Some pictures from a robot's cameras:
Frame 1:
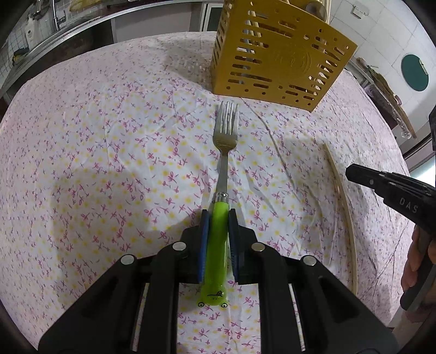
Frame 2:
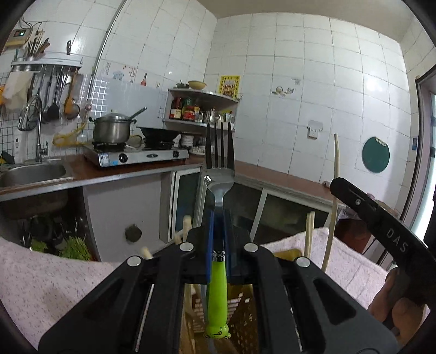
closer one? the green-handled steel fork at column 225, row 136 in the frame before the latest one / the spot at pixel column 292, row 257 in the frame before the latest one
The spot at pixel column 292, row 257 in the frame before the latest one
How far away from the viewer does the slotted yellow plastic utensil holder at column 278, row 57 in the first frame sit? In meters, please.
0.137 metres
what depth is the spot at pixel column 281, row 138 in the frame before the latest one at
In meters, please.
0.172 metres
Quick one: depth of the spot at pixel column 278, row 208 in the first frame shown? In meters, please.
0.139 metres
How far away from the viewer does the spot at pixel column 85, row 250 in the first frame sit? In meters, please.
0.092 metres
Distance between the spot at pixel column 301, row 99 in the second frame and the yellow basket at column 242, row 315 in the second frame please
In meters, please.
1.715 metres
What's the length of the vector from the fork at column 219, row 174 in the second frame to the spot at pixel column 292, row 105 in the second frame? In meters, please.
1.637 metres
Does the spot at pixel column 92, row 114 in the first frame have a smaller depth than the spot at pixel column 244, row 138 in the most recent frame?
Yes
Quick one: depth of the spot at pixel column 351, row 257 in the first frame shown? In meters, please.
0.130 metres
